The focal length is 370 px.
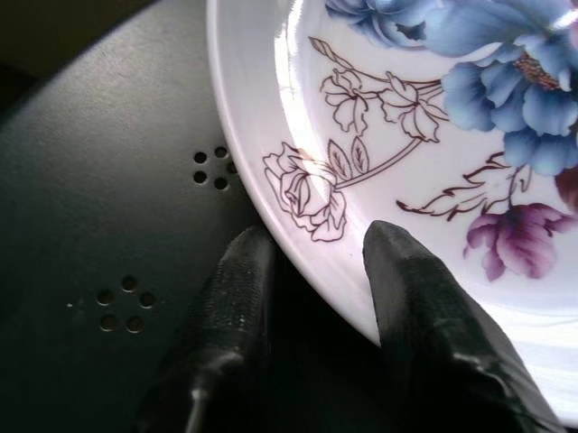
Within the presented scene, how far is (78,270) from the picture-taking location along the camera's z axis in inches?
4.47

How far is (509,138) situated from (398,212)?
0.158ft

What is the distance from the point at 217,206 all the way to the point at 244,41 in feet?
0.173

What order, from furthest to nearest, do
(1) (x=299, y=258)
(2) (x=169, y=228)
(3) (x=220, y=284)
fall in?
(2) (x=169, y=228) → (1) (x=299, y=258) → (3) (x=220, y=284)

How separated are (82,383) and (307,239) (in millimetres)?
79

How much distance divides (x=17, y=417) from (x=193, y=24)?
138mm

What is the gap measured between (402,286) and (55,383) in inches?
4.05

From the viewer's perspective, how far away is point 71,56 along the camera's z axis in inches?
5.04

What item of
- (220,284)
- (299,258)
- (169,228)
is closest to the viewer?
(220,284)

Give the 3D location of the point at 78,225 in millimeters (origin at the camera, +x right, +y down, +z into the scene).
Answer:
(-67, 4, 116)

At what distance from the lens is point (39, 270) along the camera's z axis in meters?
0.112

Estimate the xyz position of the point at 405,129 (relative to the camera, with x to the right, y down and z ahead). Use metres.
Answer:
(0.040, -0.029, 0.127)

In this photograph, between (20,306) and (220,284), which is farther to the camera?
(20,306)

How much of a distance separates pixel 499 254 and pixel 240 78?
101mm

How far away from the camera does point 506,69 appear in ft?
0.421

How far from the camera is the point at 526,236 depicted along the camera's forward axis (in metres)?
0.121

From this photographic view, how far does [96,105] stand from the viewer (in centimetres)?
12.6

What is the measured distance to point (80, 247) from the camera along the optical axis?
11.5 centimetres

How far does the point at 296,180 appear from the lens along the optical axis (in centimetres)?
11.4

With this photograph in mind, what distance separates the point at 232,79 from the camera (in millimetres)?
107

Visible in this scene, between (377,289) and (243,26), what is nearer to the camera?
(377,289)

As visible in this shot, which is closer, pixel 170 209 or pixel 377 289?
pixel 377 289

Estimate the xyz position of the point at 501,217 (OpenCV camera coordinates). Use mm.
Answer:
(71, 2, 122)
